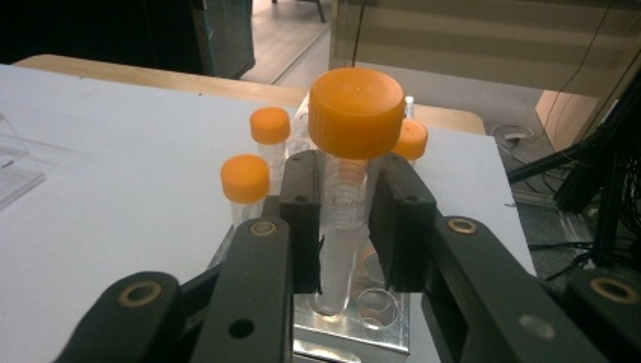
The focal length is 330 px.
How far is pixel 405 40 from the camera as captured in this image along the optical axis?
4.589 feet

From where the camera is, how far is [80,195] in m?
0.31

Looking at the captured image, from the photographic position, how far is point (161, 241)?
270 mm

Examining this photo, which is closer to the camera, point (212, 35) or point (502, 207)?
point (502, 207)

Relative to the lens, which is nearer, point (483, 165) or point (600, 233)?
point (483, 165)

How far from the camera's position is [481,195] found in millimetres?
329

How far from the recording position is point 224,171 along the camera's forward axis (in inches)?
5.52

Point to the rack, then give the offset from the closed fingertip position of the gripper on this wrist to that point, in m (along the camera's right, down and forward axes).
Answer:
(356, 333), offset (0.007, 0.060, 0.031)

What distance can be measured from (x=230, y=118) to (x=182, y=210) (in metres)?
0.16

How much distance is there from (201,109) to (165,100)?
61 millimetres

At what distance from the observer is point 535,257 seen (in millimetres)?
1194

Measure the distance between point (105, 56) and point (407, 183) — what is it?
5.053 ft

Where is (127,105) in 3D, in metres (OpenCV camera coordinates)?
(-0.259, -0.103, 0.439)

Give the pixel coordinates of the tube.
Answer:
(343, 227)

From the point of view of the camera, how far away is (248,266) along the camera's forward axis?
0.204 ft

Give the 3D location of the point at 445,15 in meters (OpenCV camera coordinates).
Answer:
(0.499, -0.660, 1.303)

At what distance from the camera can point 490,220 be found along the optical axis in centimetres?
30.4

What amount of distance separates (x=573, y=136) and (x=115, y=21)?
2000 millimetres
